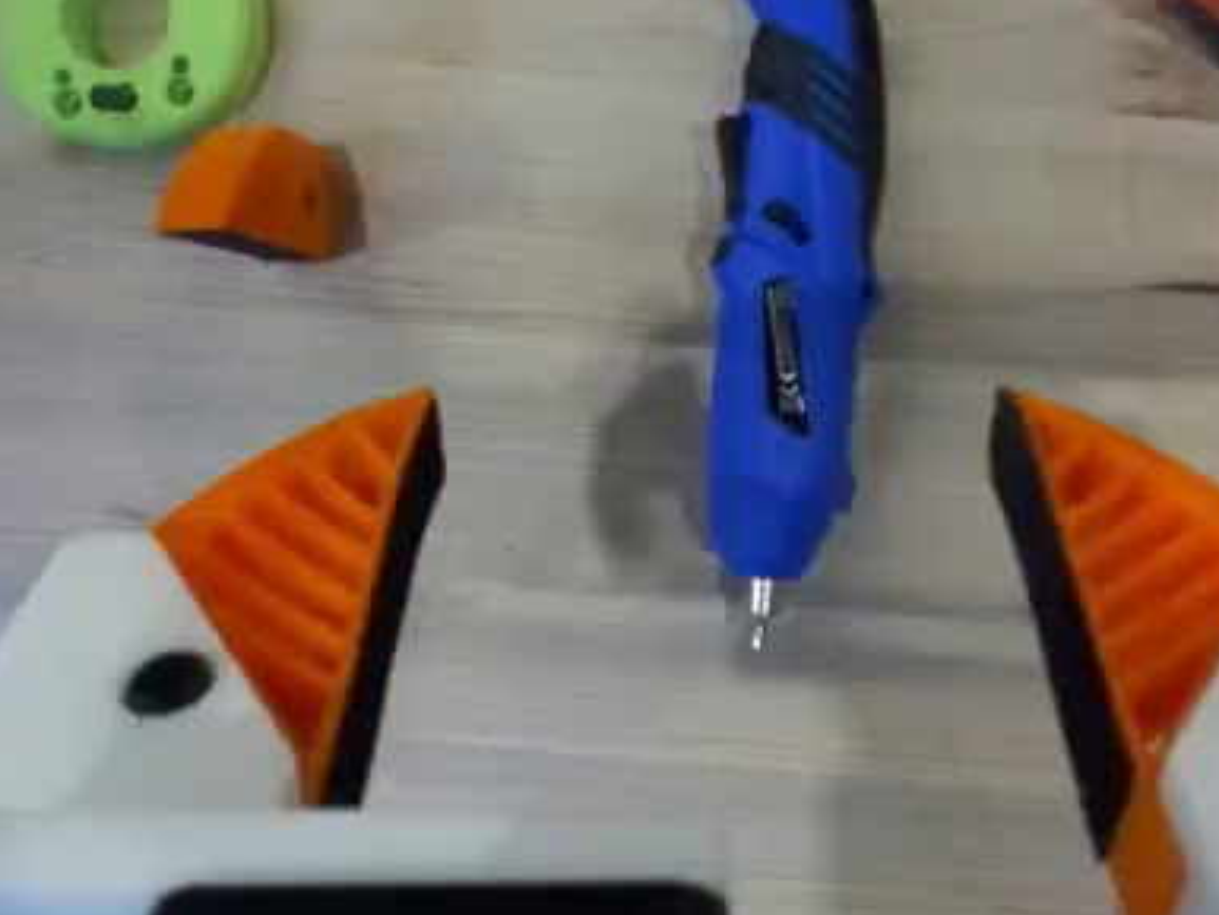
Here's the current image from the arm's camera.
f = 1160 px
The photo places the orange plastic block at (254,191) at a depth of 33.5 cm.
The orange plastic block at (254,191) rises 8.8 cm from the table.
